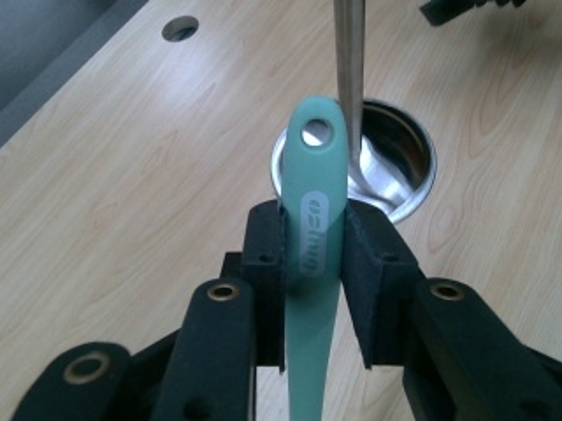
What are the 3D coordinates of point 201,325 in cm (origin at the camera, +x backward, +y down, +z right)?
(-6.1, 1.9, -1.3)

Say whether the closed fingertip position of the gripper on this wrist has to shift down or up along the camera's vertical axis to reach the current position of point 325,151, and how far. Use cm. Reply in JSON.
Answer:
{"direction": "up", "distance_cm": 2.1}

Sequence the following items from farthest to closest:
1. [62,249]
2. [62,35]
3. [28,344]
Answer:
[62,35], [62,249], [28,344]

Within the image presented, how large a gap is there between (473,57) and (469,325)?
402mm

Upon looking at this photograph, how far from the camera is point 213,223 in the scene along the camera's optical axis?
0.346m

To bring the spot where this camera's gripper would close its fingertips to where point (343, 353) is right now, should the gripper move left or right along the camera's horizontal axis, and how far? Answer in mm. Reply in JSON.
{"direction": "right", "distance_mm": 38}

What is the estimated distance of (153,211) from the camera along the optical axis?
0.362 metres

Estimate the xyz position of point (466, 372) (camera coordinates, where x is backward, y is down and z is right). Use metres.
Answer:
(-0.052, 0.022, 0.025)

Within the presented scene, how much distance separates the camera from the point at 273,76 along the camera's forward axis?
417 mm

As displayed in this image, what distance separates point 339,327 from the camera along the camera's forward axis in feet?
0.945

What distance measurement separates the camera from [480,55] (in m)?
0.384

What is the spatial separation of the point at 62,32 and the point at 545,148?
6.025 feet

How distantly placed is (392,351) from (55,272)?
358mm

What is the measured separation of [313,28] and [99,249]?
0.335 m

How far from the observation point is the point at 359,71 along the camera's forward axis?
10.04 inches

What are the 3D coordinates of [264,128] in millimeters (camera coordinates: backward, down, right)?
(-386, -83, -17)

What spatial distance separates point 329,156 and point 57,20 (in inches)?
78.93

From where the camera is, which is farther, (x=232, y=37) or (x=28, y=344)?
(x=232, y=37)

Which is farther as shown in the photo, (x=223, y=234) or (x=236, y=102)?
(x=236, y=102)

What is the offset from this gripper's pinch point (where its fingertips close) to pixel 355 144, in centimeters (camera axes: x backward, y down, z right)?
(-21.0, -6.3, 5.5)

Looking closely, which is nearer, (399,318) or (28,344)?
(399,318)

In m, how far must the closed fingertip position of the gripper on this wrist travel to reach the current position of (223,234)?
0.234

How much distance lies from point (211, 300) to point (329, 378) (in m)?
0.235

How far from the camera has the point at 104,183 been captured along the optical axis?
15.25 inches

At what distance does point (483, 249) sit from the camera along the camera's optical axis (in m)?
0.297

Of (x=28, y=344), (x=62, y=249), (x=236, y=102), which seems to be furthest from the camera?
(x=236, y=102)

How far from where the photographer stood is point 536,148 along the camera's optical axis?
32.8cm
